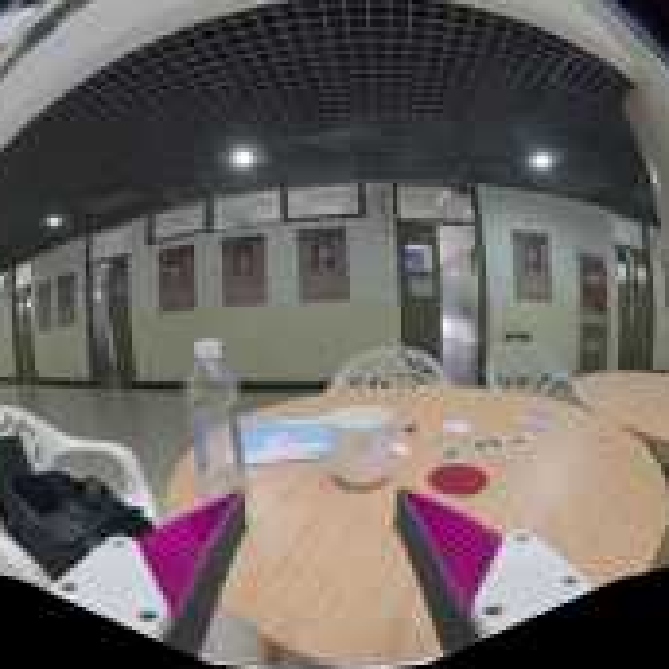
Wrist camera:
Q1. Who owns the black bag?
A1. Can't tell from the photo

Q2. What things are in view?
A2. Tables, chairs, bottle, cup, red disc, bag, wall pictures, doors

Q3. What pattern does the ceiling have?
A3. A dark grid

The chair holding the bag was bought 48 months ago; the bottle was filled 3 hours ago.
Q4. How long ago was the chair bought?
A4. 48 months ago

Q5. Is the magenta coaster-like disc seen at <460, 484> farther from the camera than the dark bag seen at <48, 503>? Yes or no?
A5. no

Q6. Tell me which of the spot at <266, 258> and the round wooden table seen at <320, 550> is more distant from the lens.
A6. spot at <266, 258>

